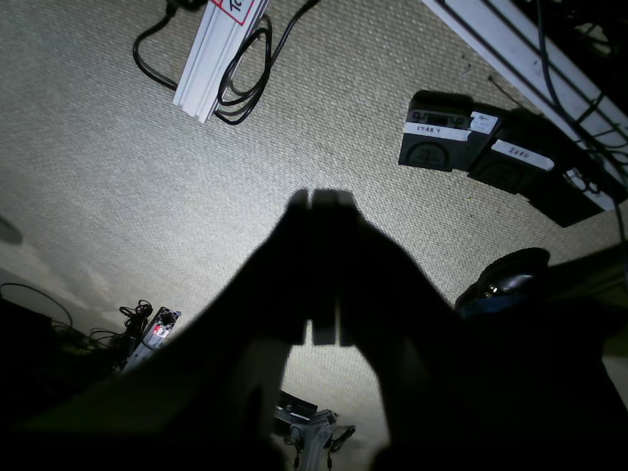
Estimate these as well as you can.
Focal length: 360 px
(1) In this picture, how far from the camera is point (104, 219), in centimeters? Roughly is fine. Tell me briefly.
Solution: The distance from the camera to point (104, 219) is 99 cm.
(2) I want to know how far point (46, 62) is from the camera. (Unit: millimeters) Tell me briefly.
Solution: Along the camera's viewing axis, point (46, 62) is 694 mm out.
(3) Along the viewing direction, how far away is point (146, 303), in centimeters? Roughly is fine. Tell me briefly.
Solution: The camera is separated from point (146, 303) by 127 cm.
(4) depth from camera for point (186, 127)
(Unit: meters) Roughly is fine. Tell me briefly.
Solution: Measured from the camera, point (186, 127) is 0.72 m away.
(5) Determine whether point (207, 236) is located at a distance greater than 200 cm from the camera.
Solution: no
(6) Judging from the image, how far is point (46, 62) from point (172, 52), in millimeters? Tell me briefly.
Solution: Point (172, 52) lies at a distance from point (46, 62) of about 275 mm.
